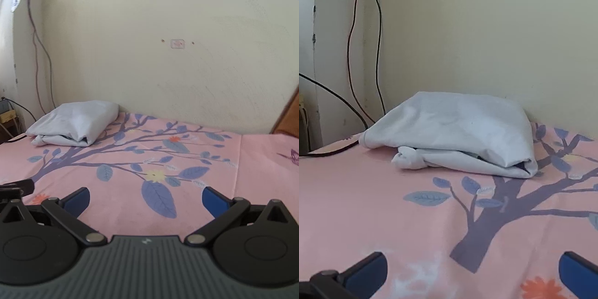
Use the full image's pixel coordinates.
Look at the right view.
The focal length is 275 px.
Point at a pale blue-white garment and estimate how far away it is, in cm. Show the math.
Pixel: (458, 136)
Edge pixels: (370, 126), (533, 139)
Span in the image = √((533 - 370)² + (139 - 126)²) = 164 px
Real span ≈ 21.4 cm
Distance from the camera = focal length × real span / span in the image = 275 × 21.4 / 164 = 35.9 cm
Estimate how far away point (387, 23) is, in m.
0.49
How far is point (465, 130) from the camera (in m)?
0.36
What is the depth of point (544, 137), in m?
0.44
